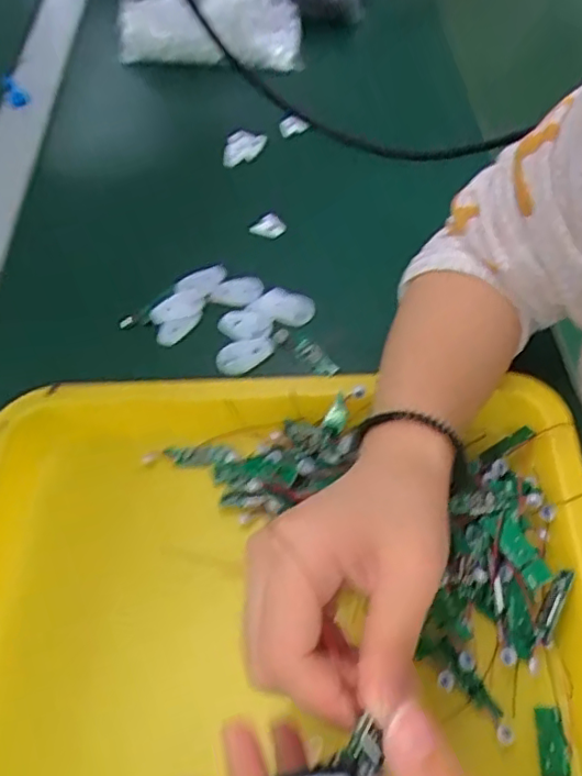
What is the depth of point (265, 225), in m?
0.493
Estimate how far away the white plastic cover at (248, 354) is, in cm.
42.6
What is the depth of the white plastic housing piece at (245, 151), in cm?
54.8
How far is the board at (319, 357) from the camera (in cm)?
42.3
